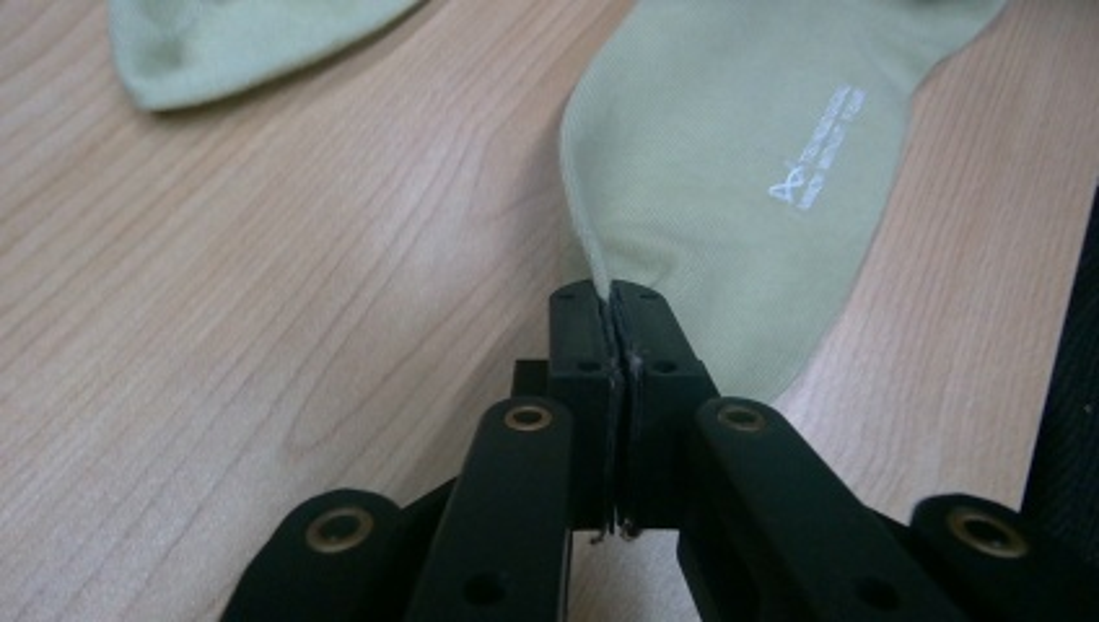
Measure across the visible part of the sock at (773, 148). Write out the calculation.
Actual size ≈ 7.7 cm
Opposite edges: (599, 56), (881, 206)
Size in pixels = √((881 - 599)² + (206 - 56)²) = 319 px
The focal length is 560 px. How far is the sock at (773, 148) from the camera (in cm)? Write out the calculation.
Distance from the camera = focal length · actual size / size in pixels = 560 · 7.7 / 319 = 13.5 cm
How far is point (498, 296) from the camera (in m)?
0.119
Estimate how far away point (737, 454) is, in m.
0.065
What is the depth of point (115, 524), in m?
0.096
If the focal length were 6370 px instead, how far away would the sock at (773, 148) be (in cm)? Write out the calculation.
Distance from the camera = focal length · actual size / size in pixels = 6370 · 7.7 / 319 = 153.8 cm
